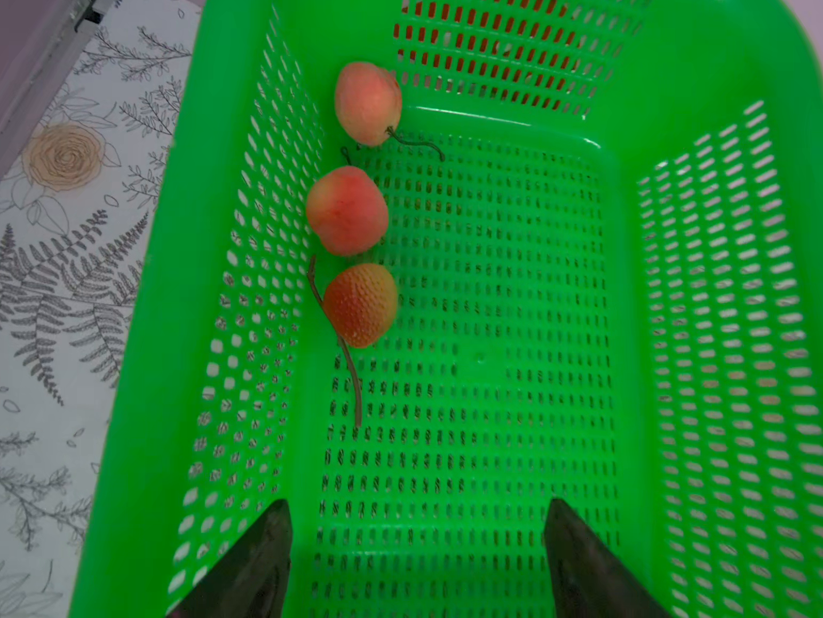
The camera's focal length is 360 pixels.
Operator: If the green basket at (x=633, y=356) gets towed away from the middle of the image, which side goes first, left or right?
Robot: Right
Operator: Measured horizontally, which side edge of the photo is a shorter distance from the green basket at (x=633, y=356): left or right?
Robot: Right
